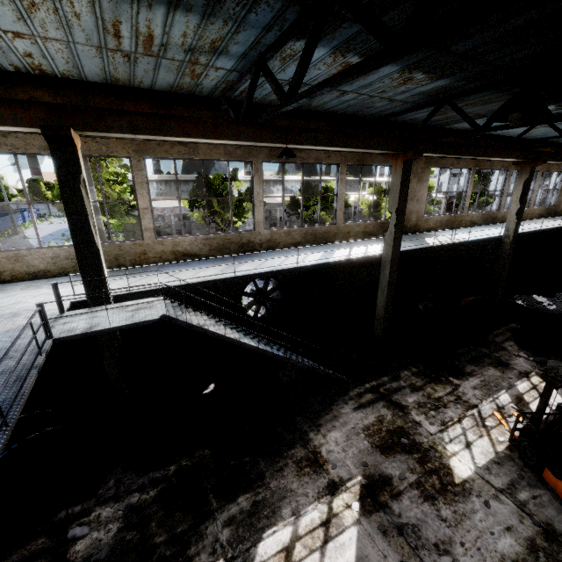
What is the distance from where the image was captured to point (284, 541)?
5.64m

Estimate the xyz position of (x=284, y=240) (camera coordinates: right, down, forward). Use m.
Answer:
(0.17, -1.76, 12.09)

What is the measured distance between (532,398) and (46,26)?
1592 centimetres

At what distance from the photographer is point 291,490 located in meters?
6.57

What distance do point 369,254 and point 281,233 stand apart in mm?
3727

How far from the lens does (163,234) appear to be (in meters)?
41.1

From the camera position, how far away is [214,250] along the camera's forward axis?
35.4 feet

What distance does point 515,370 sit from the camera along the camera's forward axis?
1075 cm

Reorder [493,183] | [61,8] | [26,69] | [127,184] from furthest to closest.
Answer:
[493,183] → [127,184] → [26,69] → [61,8]

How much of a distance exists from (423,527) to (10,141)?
13494 mm

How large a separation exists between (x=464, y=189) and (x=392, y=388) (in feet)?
45.8

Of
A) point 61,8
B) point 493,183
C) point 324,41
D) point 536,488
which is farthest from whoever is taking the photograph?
point 493,183

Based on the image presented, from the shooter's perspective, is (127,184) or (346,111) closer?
(346,111)

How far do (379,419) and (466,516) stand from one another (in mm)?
2826

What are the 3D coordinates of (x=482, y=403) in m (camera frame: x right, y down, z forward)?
(6.55, 3.98, 9.13)

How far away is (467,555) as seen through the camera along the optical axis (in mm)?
5406

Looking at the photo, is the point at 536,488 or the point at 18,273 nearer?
the point at 536,488

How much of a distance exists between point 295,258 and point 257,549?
8.17 m

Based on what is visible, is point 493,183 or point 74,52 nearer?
point 74,52

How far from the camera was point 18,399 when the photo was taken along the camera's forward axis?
376 cm

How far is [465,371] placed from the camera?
10672 millimetres

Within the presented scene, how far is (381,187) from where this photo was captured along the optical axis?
115ft

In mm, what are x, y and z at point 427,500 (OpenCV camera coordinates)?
(3299, 4963, 6340)
